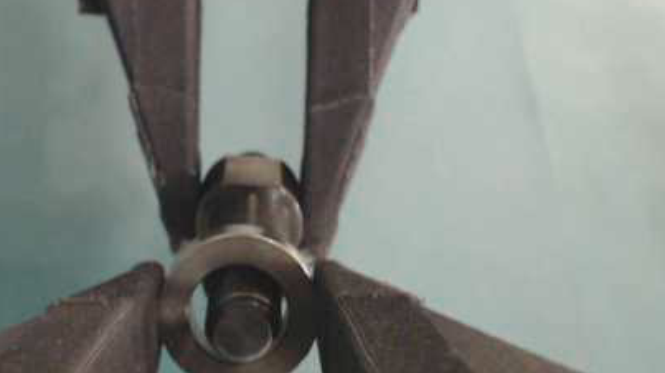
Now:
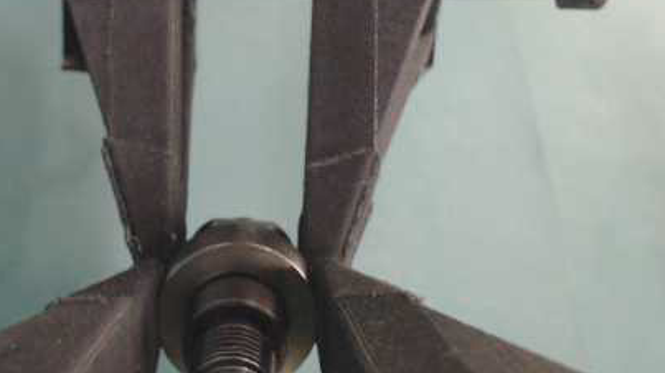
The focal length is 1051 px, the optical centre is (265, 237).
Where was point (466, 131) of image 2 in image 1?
[457, 81]
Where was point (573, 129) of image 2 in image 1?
[562, 80]
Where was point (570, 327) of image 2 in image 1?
[560, 265]
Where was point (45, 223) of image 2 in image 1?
[51, 167]
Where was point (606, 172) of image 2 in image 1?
[595, 120]
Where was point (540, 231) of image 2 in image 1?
[530, 176]
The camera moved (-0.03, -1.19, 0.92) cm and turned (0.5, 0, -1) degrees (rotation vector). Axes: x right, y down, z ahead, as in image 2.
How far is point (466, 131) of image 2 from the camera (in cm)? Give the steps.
Same point in image 1: (457, 81)
Lens distortion: small
Without the rotation = (457, 81) rotated by (-0.5, 0, 1) degrees = (459, 94)
Parallax in y = 94 − 131 = -37 px
Pixels from centre = 94 − 237 = -143 px
Depth = (focal length × move down − pixels from centre × move ahead) / parallax = (1051 × (-1.19) − (-143) × 0.92) / (-37) = (-1250.69 − (-131.56)) / (-37) = -1119.13 / (-37) = 30.2 cm
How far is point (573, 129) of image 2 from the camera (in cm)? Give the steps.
Same point in image 1: (562, 80)
Lens distortion: small
Without the rotation = (562, 80) rotated by (-0.5, 0, 1) degrees = (564, 95)
Parallax in y = 95 − 129 = -34 px
Pixels from centre = 95 − 237 = -142 px
Depth = (focal length × move down − pixels from centre × move ahead) / parallax = (1051 × (-1.19) − (-142) × 0.92) / (-34) = (-1250.69 − (-130.64)) / (-34) = -1120.05 / (-34) = 32.9 cm
